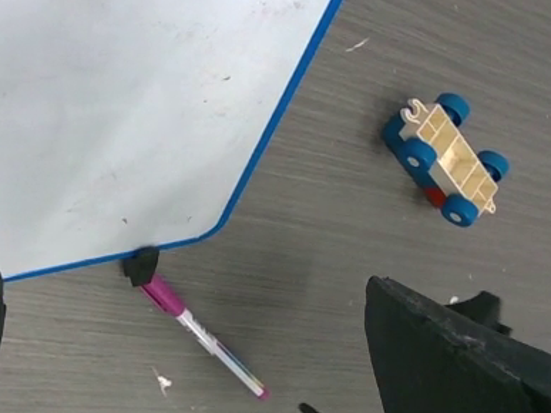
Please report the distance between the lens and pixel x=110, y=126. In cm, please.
Estimated at 26.5 cm.

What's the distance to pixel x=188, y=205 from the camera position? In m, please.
About 0.356 m from the camera.

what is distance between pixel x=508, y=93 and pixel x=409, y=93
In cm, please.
approx 12.0 cm

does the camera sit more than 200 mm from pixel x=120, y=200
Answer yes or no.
yes

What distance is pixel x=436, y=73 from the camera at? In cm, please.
Roughly 53.9 cm from the viewpoint.

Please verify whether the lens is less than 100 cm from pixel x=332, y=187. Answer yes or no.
yes

